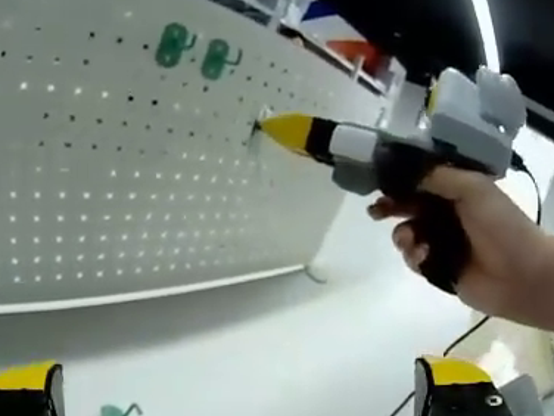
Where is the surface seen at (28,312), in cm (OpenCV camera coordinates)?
(-28.8, 12.3, 26.8)

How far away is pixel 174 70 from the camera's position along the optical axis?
274 millimetres

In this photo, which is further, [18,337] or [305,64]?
[305,64]

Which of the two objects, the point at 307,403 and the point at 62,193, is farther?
the point at 307,403

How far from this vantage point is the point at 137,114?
271mm

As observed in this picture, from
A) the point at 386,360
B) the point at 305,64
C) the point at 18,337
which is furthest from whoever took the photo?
the point at 386,360

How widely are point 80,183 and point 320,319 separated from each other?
0.42m

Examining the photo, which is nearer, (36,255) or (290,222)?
(36,255)

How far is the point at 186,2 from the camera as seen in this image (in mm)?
242

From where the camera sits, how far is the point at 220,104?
12.95 inches

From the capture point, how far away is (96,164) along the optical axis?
0.868 ft

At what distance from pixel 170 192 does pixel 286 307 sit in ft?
0.91

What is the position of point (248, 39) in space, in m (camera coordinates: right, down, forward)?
(-0.027, -0.186, 0.309)

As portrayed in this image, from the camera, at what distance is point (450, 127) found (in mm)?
172

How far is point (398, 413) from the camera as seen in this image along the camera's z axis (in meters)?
0.35

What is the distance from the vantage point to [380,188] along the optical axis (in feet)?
0.66

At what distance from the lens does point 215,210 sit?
15.89 inches

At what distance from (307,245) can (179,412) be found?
408mm

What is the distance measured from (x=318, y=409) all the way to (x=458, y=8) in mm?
3792

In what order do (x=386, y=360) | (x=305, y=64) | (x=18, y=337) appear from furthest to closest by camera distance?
(x=386, y=360) > (x=305, y=64) > (x=18, y=337)

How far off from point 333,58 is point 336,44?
920 millimetres

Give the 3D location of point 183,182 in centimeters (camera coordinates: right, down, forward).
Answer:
(-10.7, -3.0, 34.7)

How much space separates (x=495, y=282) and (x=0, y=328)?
1.484ft
